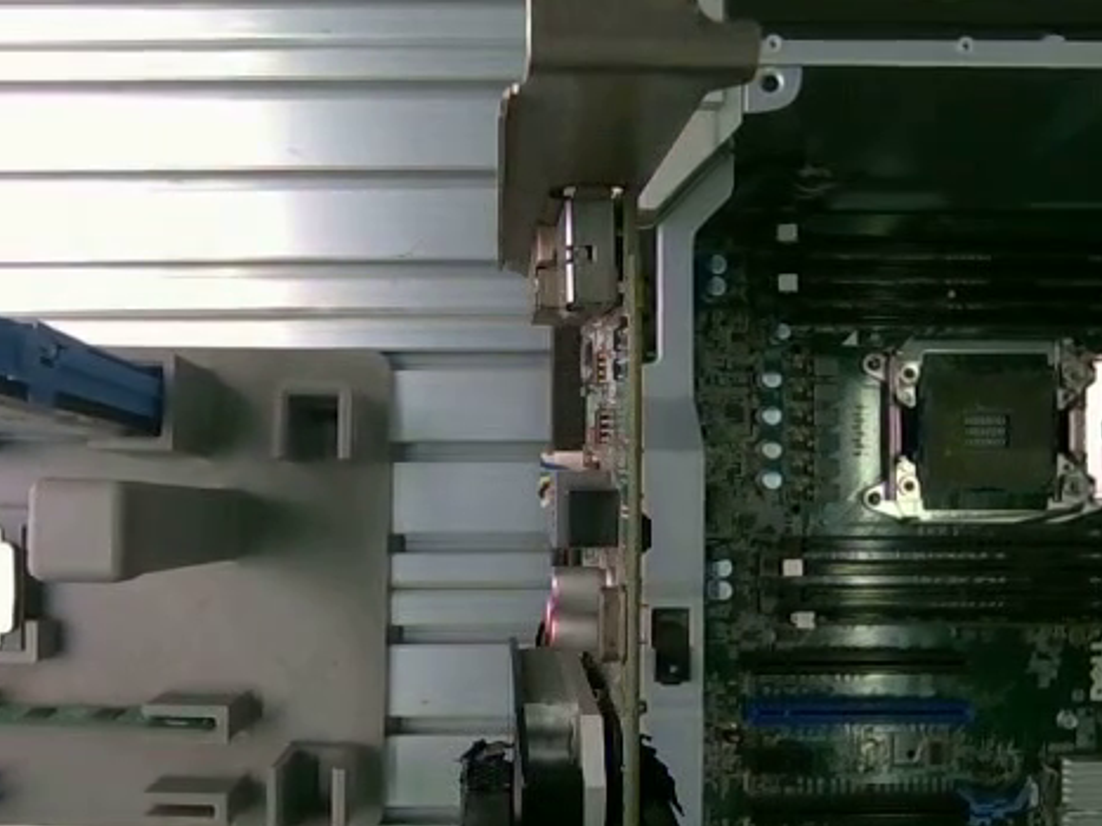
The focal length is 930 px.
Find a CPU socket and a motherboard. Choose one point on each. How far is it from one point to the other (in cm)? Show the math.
CPU socket: at (980, 411), depth ≈ 38.2 cm
Motherboard: at (989, 522), depth ≈ 38.2 cm
Gap across the image ≈ 4.6 cm
Depth gap = 38.2 − 38.2 = 0.0 cm
Total distance = √(gap across the image² + depth gap²) = √(4.6² + 0.0²) = 4.6 cm
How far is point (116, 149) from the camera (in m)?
0.40
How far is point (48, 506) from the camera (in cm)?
25.7
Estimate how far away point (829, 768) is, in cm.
38.4
